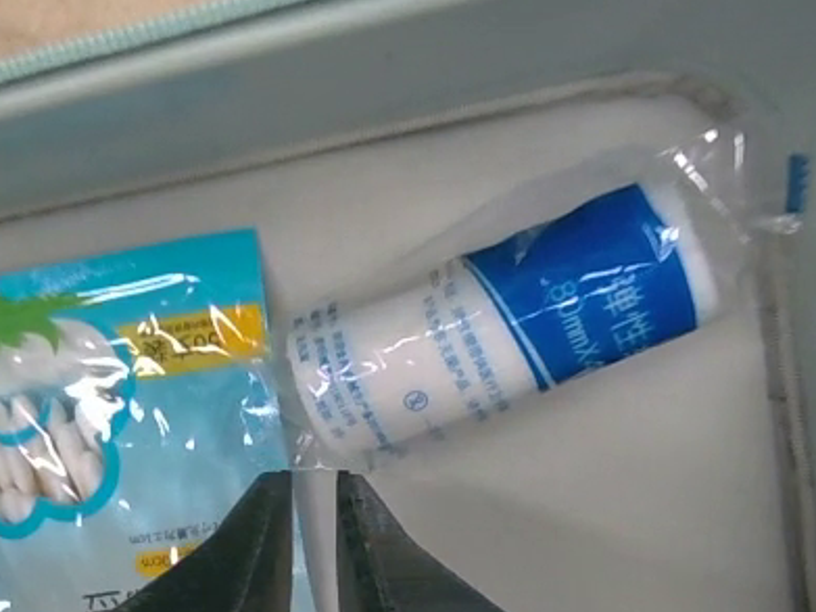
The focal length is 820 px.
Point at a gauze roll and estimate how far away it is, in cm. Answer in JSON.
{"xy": [610, 280], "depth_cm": 15.3}
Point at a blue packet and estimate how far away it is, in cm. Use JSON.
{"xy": [97, 410], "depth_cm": 19.1}
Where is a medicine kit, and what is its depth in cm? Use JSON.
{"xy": [741, 483], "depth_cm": 18.2}
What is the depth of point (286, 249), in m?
0.192
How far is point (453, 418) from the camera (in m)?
0.169
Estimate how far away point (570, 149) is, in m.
0.179
